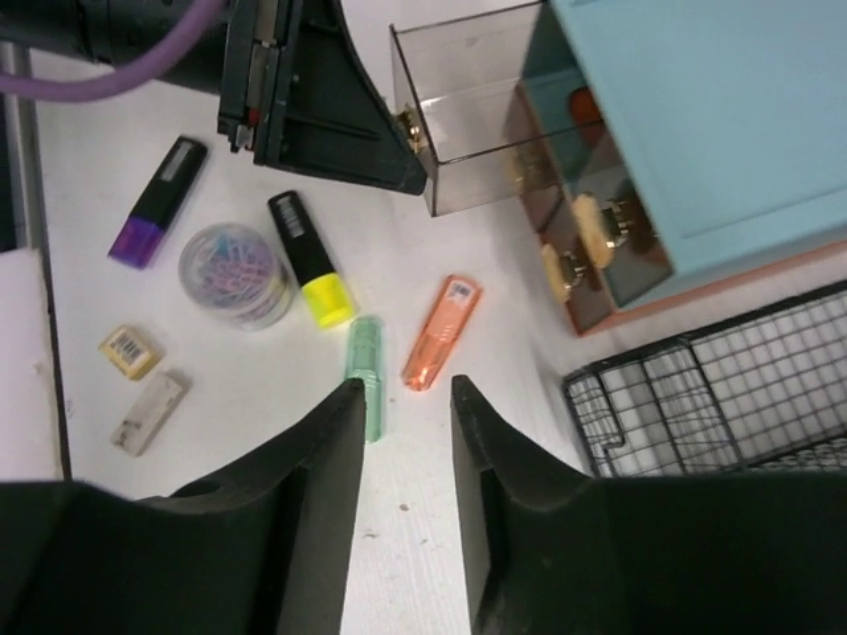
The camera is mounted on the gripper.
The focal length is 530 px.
> With zero at the image's left edge, would a horizontal ruler reading at the purple marker at (154, 212) exceed one at the orange marker at (459, 294)?
no
> If the robot turns its camera a little to the left, does the brass drawer handle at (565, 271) move toward the middle of the view?
no
> Would an arrow drawn from the gripper pointing toward the brass drawer handle aim to the left or right?
right
> Which sideways direction, left or right, would bring the gripper nearer to the purple marker at (154, 212) as the camera sees it?
left
